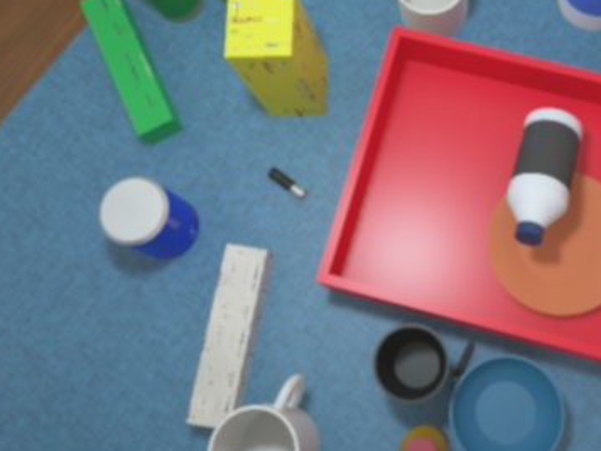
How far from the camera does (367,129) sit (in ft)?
3.037

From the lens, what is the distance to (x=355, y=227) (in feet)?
3.217

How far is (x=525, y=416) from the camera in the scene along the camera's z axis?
2.960 feet

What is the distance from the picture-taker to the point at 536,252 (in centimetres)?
92.8

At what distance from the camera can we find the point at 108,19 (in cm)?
105.4

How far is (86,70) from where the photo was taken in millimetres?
1094

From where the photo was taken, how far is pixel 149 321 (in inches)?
39.99
